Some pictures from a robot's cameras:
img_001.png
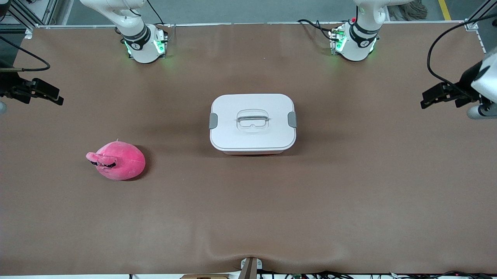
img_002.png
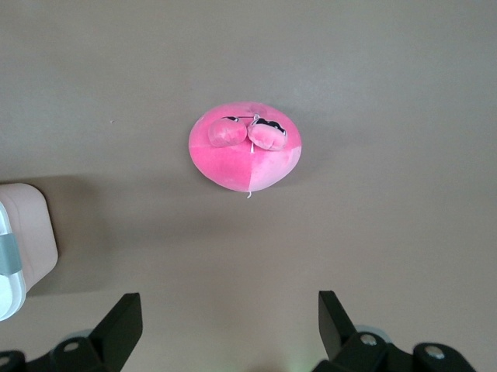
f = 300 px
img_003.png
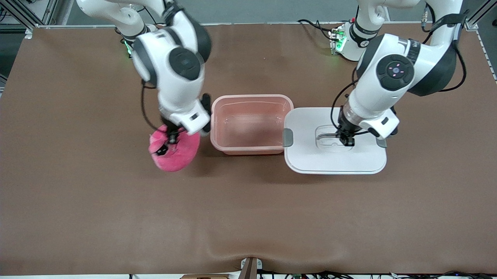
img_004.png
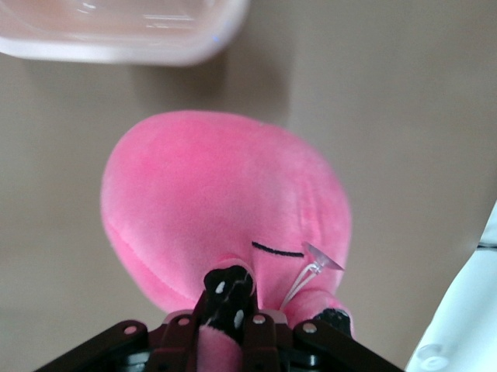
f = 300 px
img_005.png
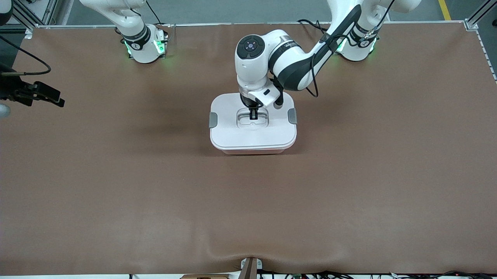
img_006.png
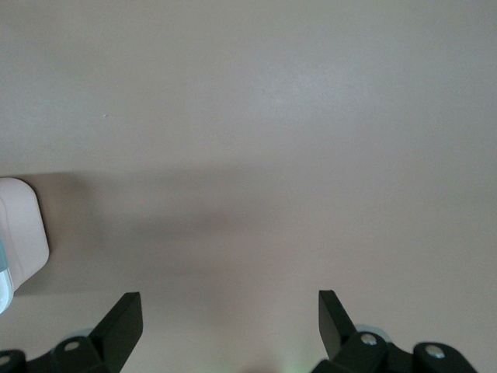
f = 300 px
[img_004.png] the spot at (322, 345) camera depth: 0.100 meters
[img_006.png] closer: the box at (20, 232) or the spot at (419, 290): The box at (20, 232)
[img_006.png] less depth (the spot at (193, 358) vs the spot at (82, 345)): The spot at (82, 345)
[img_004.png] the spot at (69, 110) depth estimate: 0.399 meters
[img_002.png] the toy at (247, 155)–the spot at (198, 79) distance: 0.215 meters
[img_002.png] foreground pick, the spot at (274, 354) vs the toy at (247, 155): The toy at (247, 155)
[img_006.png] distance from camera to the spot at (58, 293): 0.641 meters
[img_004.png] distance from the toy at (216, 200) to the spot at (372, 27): 0.308 meters
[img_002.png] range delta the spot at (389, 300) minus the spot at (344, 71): 0.089 meters
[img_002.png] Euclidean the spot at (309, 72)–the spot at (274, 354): 0.601 meters
